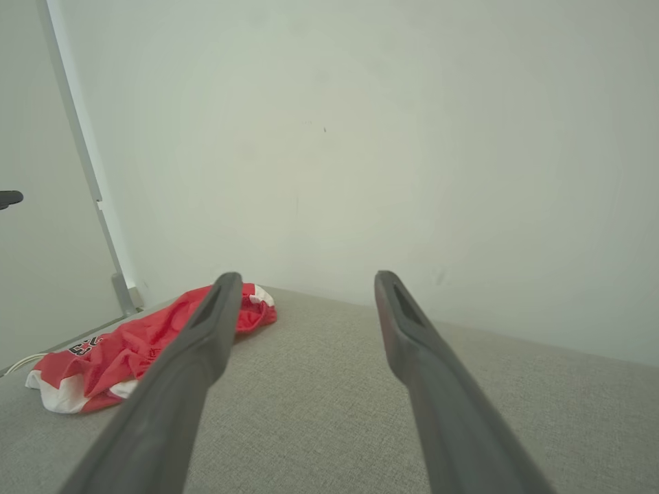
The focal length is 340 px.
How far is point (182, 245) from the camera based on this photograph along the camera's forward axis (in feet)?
2.86

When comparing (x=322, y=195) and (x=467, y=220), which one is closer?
(x=467, y=220)

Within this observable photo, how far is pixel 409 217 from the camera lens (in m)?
0.50

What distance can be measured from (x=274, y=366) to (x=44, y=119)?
1.03 meters

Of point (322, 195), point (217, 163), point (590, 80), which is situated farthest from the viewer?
point (217, 163)

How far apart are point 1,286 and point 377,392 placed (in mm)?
1072

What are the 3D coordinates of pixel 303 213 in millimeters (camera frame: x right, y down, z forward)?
(-49, -61, 611)

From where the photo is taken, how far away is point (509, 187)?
1.352 feet

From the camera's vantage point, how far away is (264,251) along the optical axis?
697mm

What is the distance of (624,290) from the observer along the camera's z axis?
1.207 feet

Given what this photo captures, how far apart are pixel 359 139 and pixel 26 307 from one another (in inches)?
39.68

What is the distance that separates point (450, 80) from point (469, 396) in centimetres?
44.1

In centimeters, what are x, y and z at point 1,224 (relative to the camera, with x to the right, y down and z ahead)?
(-85.3, -6.0, 83.0)

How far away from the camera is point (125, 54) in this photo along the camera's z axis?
801mm

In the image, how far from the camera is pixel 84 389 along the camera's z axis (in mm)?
293

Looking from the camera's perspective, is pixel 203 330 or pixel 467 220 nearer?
pixel 203 330

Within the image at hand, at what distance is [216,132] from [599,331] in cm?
70.5

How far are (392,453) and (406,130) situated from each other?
396 millimetres

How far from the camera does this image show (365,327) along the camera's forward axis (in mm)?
370

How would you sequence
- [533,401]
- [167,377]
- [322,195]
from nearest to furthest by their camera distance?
[167,377], [533,401], [322,195]

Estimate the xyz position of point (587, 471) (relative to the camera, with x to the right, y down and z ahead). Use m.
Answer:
(0.144, 0.125, 0.177)

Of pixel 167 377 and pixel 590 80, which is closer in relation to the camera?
pixel 167 377

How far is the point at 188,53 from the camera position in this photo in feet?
2.22
